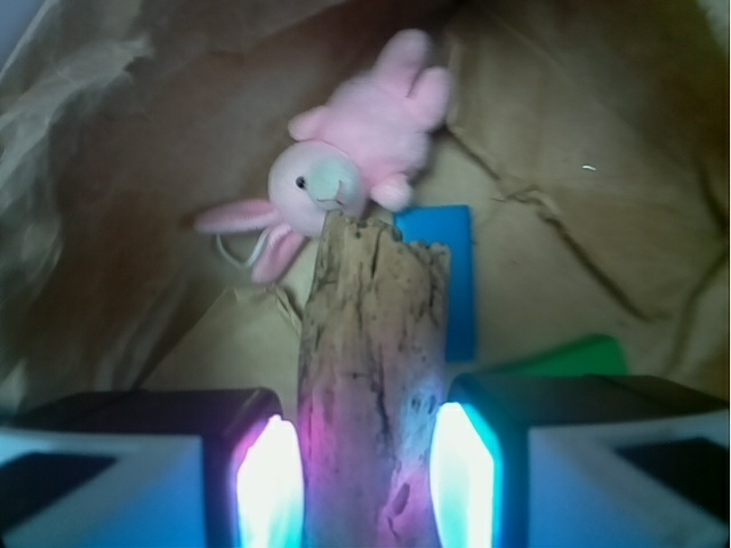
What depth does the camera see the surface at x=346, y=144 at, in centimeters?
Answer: It's 13.4 cm away.
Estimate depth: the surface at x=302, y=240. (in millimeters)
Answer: It's about 160 mm away.
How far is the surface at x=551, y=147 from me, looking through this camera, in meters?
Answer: The depth is 0.151 m.
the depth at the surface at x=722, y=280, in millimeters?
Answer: 136 mm, roughly.
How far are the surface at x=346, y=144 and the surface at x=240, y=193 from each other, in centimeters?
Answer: The distance is about 5.0 cm.
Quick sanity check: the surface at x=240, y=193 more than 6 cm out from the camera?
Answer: Yep.
